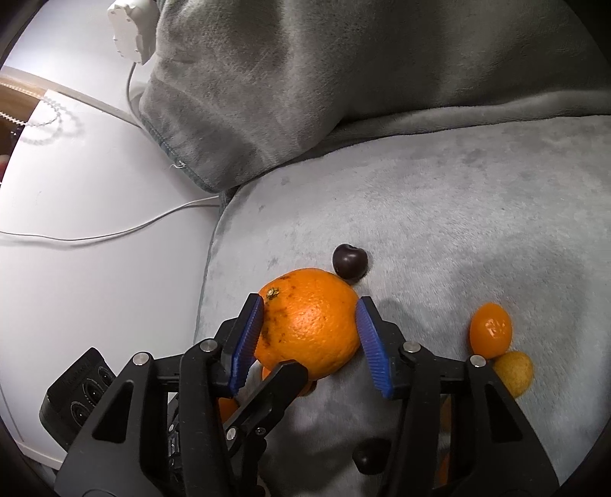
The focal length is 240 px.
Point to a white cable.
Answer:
[115,235]

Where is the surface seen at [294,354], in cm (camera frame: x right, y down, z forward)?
(-0.6, 5.6, 10.8)

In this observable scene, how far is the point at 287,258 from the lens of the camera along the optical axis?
213 mm

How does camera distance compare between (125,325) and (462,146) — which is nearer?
(462,146)

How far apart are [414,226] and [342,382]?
0.12 meters

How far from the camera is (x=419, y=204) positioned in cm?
14.0

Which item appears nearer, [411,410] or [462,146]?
[411,410]

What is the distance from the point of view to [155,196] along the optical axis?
0.28 meters

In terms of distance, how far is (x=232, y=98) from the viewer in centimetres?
17.1

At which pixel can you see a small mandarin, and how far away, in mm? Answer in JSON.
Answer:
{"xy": [491, 331], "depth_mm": 77}

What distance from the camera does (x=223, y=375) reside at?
66mm

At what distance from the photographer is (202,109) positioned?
19.4cm

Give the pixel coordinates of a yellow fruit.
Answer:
(514, 373)

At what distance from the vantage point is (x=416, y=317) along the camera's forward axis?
12.2cm

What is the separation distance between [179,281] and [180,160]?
17.2 cm

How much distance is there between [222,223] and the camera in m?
0.32

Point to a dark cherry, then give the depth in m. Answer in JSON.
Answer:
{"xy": [349, 261], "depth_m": 0.148}

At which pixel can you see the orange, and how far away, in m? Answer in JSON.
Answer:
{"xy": [309, 325], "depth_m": 0.110}

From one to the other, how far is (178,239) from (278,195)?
17.4 centimetres

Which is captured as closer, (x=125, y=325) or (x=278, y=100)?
(x=278, y=100)

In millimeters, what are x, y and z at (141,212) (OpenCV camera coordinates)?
(-230, -40, 266)

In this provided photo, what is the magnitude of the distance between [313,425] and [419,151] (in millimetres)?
219
